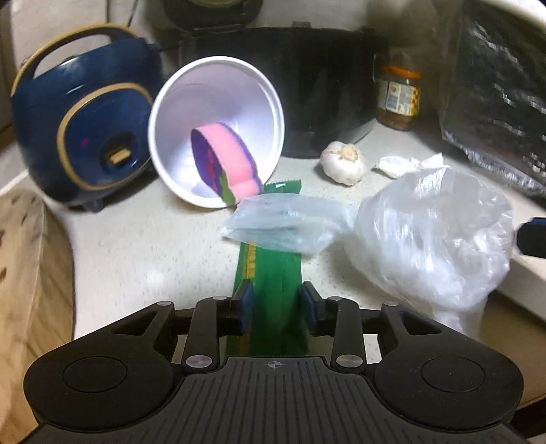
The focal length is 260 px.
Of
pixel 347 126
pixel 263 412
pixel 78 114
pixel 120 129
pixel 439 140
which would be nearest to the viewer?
pixel 263 412

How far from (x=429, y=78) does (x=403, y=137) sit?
0.146 metres

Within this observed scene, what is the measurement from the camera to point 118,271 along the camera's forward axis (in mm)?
192

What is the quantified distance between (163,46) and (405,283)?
1.750ft

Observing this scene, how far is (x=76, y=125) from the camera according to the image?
0.166m

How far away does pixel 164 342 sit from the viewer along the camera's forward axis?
0.072 meters

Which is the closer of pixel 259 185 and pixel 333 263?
pixel 333 263

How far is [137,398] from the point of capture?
0.131 ft

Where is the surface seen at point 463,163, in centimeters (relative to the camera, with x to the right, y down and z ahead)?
(30.4, -9.4, 31.4)

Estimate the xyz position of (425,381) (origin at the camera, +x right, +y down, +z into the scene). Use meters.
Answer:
(0.038, 0.040, 0.045)

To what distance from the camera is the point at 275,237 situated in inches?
7.23

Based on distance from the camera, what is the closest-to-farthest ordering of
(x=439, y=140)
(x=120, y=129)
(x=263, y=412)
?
(x=263, y=412) → (x=120, y=129) → (x=439, y=140)

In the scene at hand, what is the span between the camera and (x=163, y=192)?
0.915ft

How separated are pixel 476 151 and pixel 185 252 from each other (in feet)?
1.360

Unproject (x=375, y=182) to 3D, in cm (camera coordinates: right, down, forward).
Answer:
(11.8, -4.5, 27.8)

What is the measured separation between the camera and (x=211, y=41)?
0.855ft

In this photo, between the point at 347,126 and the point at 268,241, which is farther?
the point at 347,126

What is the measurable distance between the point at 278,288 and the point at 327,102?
8.49 inches

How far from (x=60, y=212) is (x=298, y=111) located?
34.8 centimetres

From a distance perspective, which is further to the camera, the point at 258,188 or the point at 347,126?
the point at 347,126

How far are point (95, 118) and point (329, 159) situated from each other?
24.8cm

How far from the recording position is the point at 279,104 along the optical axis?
0.830 feet

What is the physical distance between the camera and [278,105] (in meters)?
0.253
